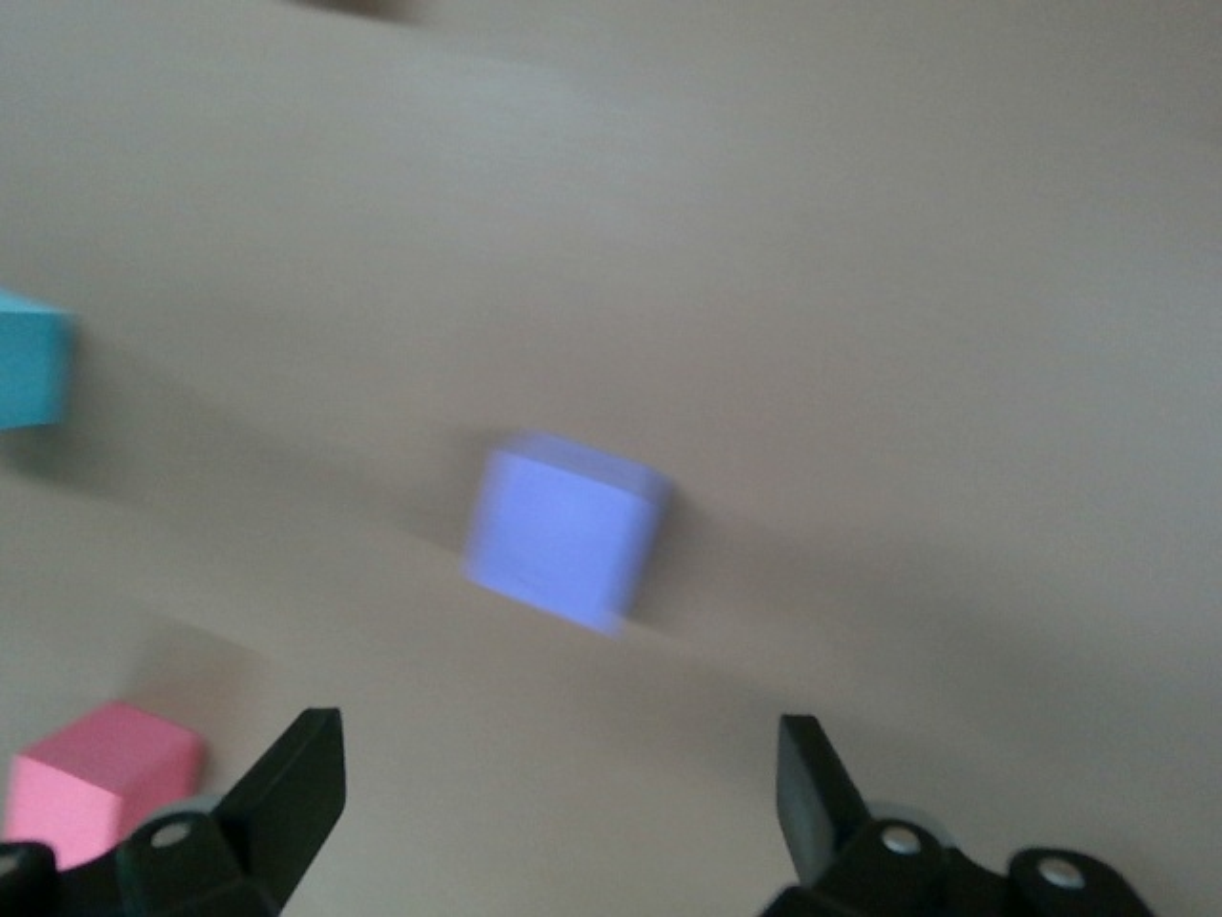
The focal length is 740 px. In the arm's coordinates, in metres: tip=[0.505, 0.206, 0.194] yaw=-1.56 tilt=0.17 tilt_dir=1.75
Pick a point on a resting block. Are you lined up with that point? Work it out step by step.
Resting block: at (566, 511)
Where the gripper would land: (659, 525)
Offset right in the picture ≈ -0.032 m
Offset up in the picture ≈ 0.020 m
Picture right, in the arm's axes = (cos(yaw), sin(yaw)) = (cos(-1.56), sin(-1.56)) = (0.011, -1.000)
Picture up, in the arm's axes = (-sin(yaw), cos(yaw)) = (1.000, 0.011)
Move = offset right × picture right + offset up × picture up = -0.032 × (0.011, -1.000) + 0.020 × (1.000, 0.011) = (0.020, 0.032) m
Goal = tip + move = (0.505, 0.206) + (0.020, 0.032) = (0.525, 0.238) m
Length of the move = √(0.020² + 0.032²) = 0.038 m
Lined up (within 0.02 m)? 0.038 ≥ 0.02, so no
